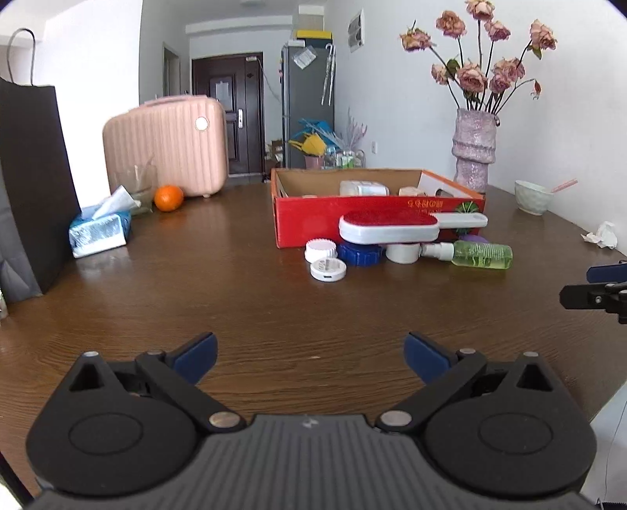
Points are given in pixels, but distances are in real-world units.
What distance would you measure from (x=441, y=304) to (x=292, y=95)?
3135mm

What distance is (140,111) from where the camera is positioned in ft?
1.672

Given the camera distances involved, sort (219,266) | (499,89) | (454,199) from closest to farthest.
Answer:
(219,266), (454,199), (499,89)

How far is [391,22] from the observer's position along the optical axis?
4.379ft

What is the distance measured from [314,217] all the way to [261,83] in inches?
186.76

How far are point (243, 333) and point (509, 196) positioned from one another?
86.1 cm

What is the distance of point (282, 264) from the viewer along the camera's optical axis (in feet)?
1.161

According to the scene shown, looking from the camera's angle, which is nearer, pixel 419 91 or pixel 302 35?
pixel 419 91

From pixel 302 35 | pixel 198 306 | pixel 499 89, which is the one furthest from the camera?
pixel 302 35

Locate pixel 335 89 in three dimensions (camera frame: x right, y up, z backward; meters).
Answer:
(0.257, 1.877, -2.773)

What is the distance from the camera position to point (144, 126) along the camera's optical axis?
0.523 metres

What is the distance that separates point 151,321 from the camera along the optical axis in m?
0.253

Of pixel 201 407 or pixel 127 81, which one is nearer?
pixel 201 407

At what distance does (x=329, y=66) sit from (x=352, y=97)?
769 mm

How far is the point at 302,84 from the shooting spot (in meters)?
2.739

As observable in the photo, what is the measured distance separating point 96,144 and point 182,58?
7.196 feet

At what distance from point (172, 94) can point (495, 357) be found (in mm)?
4403

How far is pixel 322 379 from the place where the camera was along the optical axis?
0.657ft

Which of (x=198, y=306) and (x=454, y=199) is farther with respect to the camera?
(x=454, y=199)

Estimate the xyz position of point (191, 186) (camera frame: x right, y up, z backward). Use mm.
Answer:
(-278, 175, -618)

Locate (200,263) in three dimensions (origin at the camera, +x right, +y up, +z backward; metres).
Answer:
(-0.143, -0.001, -0.358)

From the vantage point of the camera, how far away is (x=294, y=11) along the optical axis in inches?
119.55

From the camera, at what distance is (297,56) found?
2.564 m
